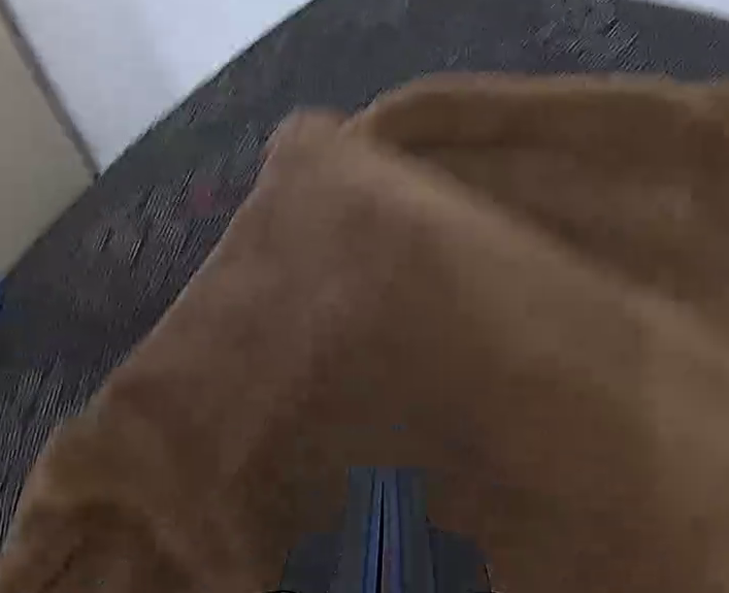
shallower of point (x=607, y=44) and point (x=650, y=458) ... point (x=650, y=458)
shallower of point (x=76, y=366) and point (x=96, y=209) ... point (x=76, y=366)
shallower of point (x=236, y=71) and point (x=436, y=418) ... point (x=436, y=418)
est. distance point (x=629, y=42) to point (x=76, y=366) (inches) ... 15.0
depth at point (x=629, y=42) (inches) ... 14.6
